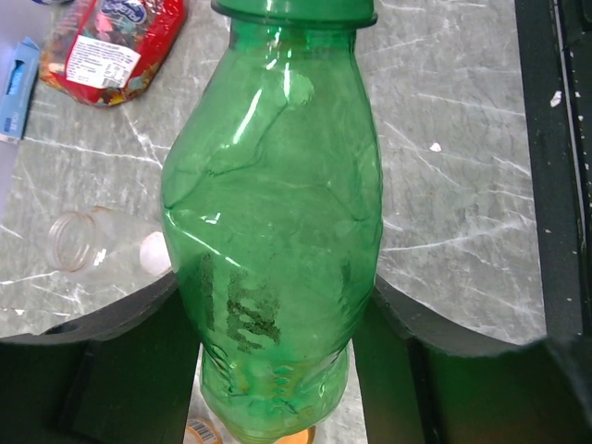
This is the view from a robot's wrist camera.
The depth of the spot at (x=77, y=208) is 0.495m.
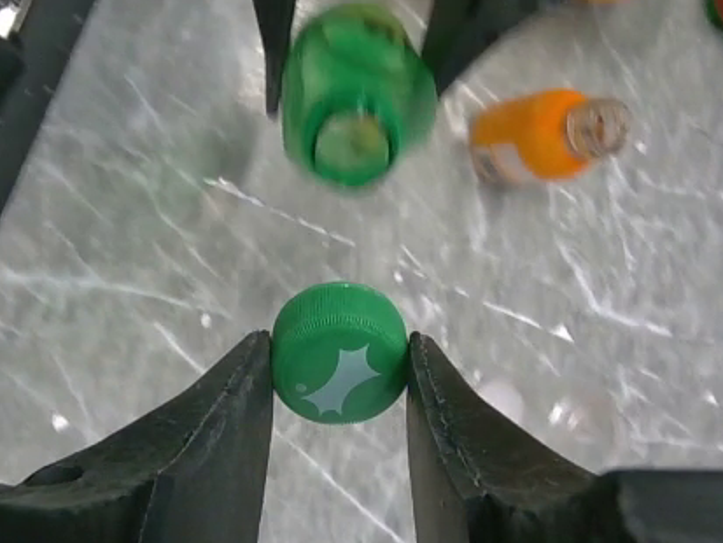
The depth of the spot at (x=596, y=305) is 0.586m.
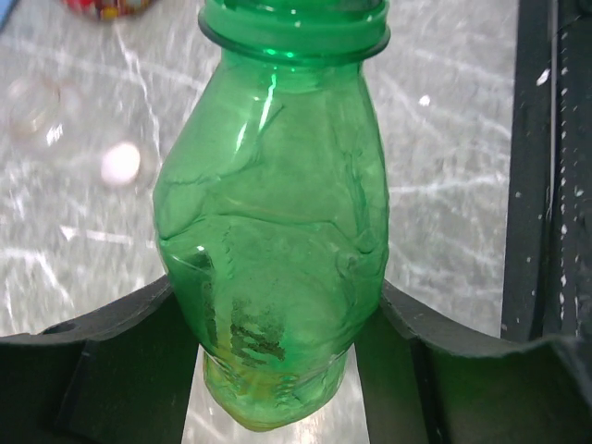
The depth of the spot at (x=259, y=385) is 0.100m.
